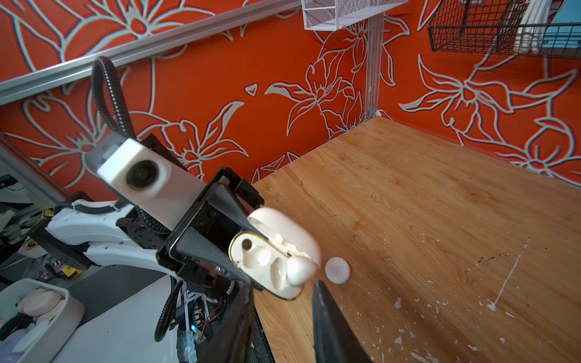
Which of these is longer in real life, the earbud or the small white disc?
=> The small white disc.
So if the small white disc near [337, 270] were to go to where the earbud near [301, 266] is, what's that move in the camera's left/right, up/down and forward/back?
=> Left: 98 mm, up: 127 mm, back: 288 mm.
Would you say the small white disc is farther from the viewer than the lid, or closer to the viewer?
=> Farther.
